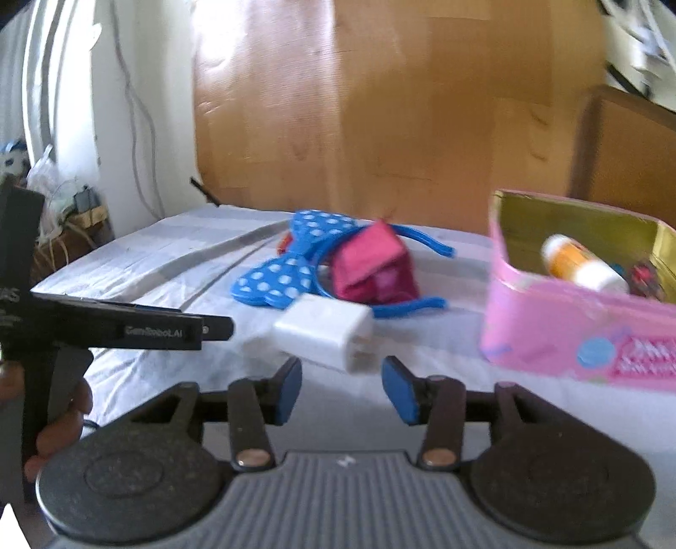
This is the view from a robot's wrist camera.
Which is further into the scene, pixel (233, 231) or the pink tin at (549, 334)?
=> Pixel (233, 231)
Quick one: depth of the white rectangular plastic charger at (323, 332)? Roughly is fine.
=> 8 inches
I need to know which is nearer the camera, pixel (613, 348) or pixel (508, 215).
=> Pixel (613, 348)
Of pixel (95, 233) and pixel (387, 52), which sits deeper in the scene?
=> Pixel (95, 233)
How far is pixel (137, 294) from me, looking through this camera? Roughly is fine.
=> 12 inches
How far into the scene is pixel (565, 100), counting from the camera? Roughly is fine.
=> 12 inches
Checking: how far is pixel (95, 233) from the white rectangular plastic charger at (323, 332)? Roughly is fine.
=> 31 inches
